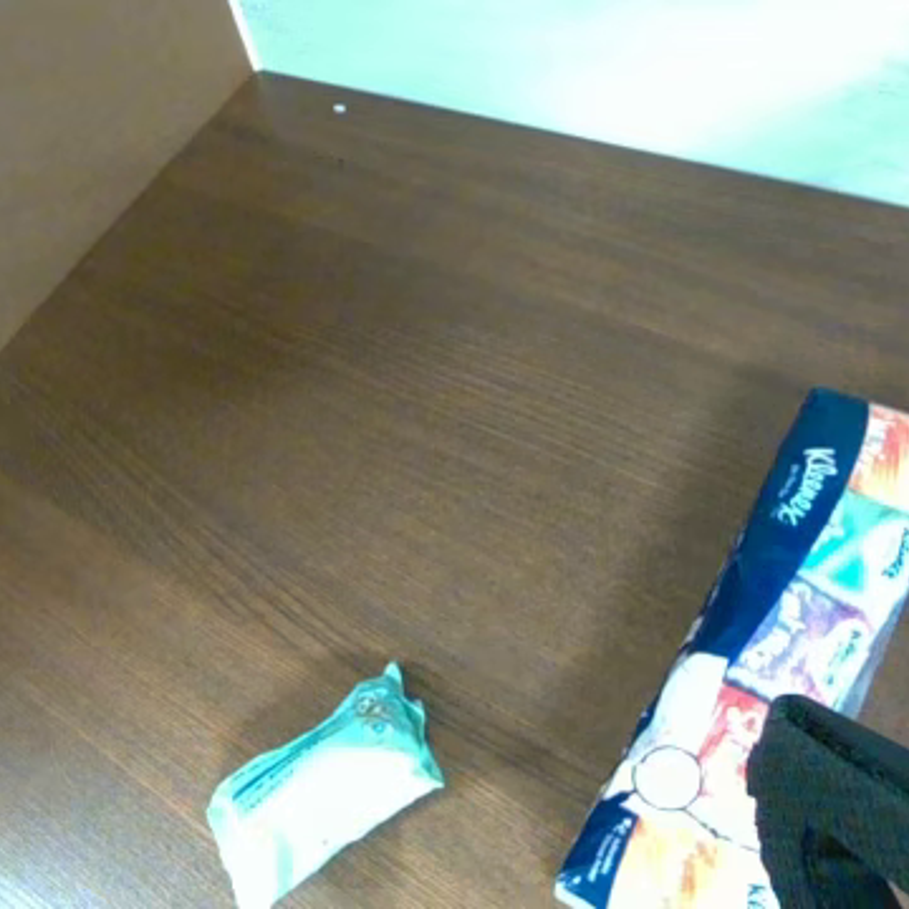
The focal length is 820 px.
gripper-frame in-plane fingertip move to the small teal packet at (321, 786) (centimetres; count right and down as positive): -1.4, 22.2
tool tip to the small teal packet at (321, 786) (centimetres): 29.4
